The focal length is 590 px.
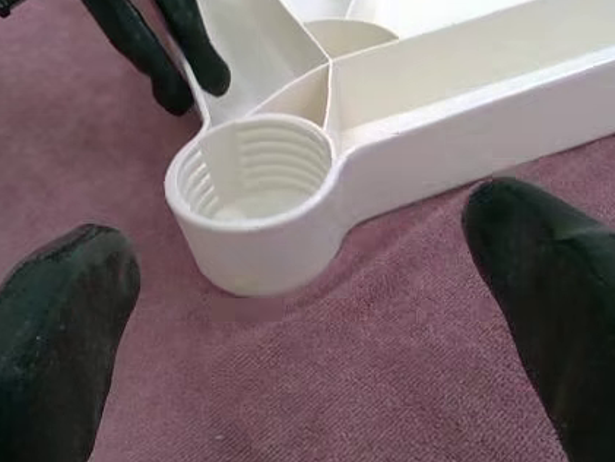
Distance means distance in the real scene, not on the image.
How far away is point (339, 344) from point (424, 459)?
44 mm

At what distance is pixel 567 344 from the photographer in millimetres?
76

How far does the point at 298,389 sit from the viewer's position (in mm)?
189

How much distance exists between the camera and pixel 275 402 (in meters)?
0.19

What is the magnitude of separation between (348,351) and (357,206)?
0.172ft

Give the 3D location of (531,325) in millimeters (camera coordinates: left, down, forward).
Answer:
(-31, 13, 86)

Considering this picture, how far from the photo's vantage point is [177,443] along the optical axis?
18.0 centimetres

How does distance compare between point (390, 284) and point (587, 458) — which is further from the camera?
point (390, 284)

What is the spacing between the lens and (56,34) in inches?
15.37

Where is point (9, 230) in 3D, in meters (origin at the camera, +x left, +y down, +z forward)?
(0.135, -0.001, 0.257)

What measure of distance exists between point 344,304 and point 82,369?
0.14 m

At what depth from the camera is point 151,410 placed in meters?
0.19

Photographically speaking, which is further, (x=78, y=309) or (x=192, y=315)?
(x=192, y=315)

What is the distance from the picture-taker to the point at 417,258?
213 mm

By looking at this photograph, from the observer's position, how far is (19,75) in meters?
0.35

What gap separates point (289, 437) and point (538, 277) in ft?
0.38

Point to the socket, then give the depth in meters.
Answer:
[251,184], 0.221 meters
